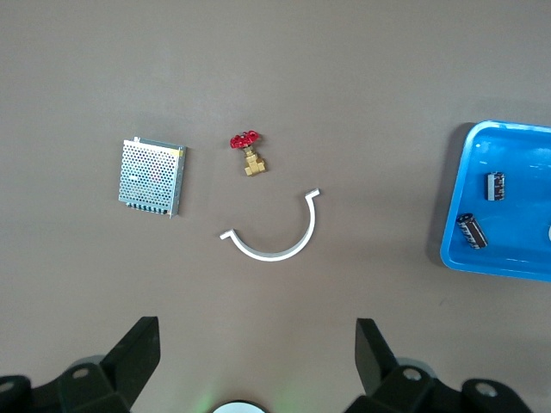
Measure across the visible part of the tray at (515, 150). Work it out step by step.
True size ≈ 26.2 cm
Edge pixels: (494, 273), (512, 123)
Size in the image = sqrt((512 - 494)^2 + (273 - 123)^2) = 151 px
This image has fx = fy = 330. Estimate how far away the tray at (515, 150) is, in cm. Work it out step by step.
Distance from the camera = focal length * true size / size in the image = 330 * 26.2 / 151 = 57.3 cm
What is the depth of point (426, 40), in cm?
55.6
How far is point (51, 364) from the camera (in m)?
0.712
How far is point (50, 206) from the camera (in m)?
0.644
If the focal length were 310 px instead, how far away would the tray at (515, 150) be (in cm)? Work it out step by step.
Distance from the camera = focal length * true size / size in the image = 310 * 26.2 / 151 = 53.8 cm
